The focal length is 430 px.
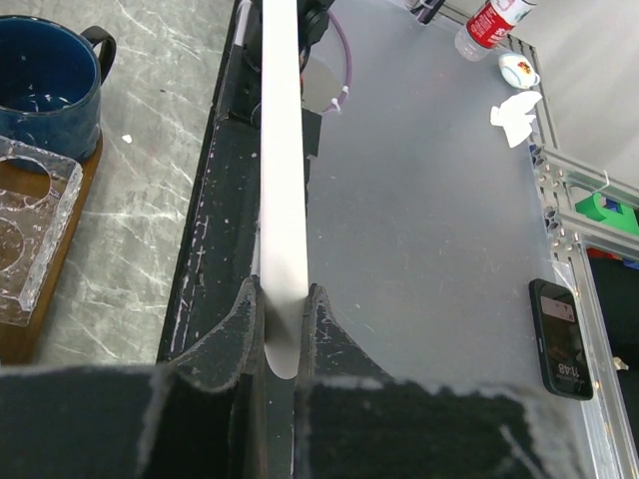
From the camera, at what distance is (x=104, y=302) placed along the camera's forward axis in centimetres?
36.0

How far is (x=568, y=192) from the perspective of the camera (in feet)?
2.37

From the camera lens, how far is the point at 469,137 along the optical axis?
66.6 centimetres

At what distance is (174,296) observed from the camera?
386 millimetres

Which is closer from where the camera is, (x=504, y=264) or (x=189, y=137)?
(x=189, y=137)

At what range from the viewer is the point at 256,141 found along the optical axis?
0.49 meters

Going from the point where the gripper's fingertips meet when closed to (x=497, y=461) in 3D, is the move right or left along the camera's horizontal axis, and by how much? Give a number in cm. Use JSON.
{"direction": "right", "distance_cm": 2.1}

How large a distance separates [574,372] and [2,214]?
61.9 cm

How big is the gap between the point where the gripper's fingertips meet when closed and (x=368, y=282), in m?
0.34

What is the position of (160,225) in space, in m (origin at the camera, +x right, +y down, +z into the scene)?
(-0.152, -0.014, 0.408)

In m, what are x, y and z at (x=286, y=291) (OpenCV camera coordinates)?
(-0.010, 0.015, 0.125)

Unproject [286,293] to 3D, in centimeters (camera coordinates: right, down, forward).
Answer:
(-1.0, 1.6, 12.4)

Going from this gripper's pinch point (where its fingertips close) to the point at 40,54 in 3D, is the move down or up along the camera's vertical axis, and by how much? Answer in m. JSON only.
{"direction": "up", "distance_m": 0.165}

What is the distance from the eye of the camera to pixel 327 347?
0.291ft

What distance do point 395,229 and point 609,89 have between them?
98.7cm

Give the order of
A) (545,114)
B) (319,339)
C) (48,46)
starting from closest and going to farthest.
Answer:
(319,339) < (48,46) < (545,114)

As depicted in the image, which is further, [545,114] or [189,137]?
[545,114]

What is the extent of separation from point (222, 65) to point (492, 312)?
1.481 feet

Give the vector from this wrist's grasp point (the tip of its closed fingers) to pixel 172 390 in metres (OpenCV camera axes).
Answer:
(-0.003, -0.006, -0.115)

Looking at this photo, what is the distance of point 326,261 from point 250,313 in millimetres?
358

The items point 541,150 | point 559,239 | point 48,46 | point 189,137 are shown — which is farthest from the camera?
point 541,150

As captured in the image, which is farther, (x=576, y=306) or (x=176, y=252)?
(x=576, y=306)

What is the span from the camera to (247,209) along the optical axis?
1.485 feet

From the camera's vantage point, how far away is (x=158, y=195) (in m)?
0.42

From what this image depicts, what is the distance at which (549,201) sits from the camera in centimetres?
68.7

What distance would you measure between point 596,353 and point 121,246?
61.5cm

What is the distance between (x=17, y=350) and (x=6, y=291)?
0.09 metres
